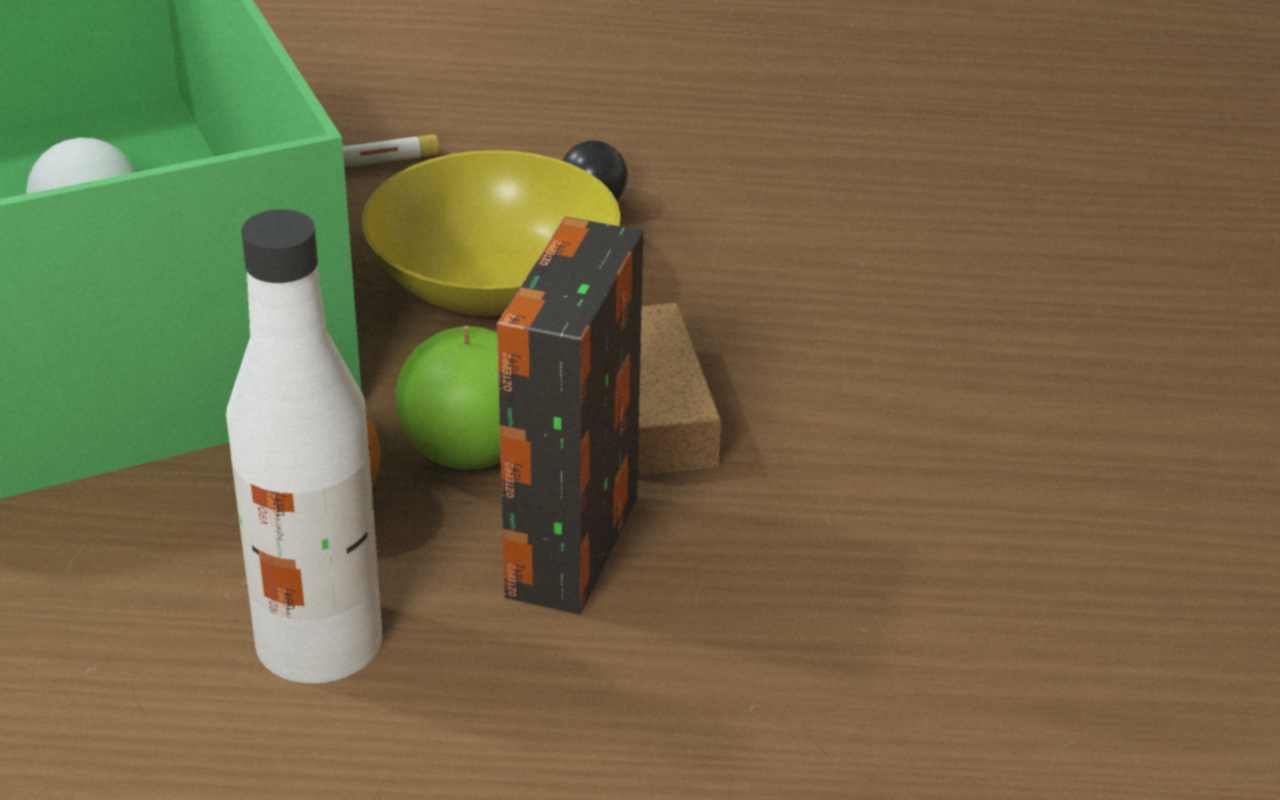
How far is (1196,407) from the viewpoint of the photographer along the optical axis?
1.169 meters

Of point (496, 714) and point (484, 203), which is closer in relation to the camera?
point (496, 714)

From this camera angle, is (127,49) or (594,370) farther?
(127,49)

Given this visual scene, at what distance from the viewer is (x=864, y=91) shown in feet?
4.743

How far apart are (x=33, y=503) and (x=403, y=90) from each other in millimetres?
462

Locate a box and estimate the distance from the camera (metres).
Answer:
(570, 412), 0.953 metres

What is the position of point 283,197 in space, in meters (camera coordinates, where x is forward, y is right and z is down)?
(1.056, -0.177, -0.101)

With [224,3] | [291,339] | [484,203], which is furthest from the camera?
[484,203]

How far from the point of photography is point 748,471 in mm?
1117

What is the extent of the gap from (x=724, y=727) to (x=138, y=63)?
674 millimetres

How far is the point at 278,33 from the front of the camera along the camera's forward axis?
4.910 ft

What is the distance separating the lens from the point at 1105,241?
51.23 inches

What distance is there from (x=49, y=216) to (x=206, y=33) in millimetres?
305

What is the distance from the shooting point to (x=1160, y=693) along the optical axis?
3.254ft

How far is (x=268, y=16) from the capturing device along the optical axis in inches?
59.72

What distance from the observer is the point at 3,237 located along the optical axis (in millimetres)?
1005

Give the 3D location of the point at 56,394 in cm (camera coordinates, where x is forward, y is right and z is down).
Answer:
(106.6, -29.3, -0.3)

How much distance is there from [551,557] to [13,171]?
529 mm

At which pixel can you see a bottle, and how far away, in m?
(301, 468), 0.910 m
